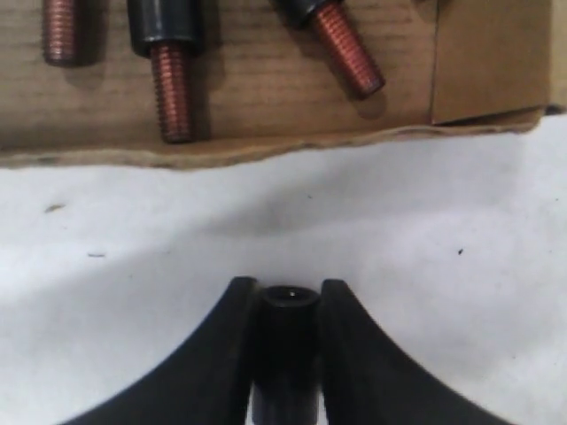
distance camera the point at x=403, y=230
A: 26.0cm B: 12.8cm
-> B
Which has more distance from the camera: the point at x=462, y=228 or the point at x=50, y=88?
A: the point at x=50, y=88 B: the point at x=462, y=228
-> B
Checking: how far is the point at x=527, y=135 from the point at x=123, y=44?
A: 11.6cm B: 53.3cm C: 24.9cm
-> A
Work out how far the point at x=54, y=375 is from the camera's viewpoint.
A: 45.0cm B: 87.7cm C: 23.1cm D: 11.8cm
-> D
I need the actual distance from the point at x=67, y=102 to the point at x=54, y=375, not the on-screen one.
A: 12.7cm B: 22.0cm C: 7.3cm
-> C
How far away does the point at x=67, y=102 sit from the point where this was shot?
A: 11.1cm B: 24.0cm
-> A
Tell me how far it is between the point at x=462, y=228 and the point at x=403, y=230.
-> 1.8cm
